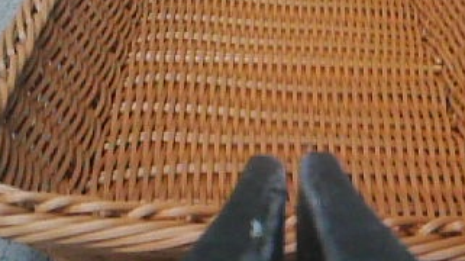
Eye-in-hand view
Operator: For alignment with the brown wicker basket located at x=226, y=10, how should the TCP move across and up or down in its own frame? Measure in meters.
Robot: 0.033 m to the left, 0.062 m down
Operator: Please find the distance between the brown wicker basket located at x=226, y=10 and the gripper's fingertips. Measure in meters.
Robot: 0.312 m
